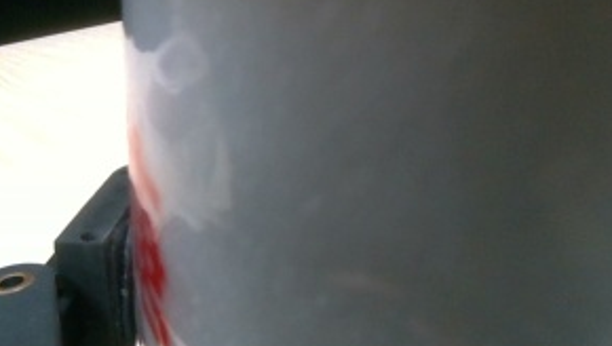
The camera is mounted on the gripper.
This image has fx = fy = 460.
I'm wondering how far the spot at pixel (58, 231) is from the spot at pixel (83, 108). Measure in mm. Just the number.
156

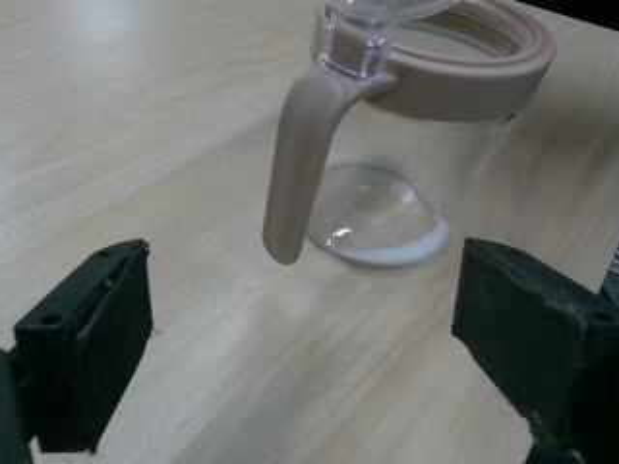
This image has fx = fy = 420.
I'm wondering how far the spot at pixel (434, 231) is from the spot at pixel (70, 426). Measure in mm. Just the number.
160

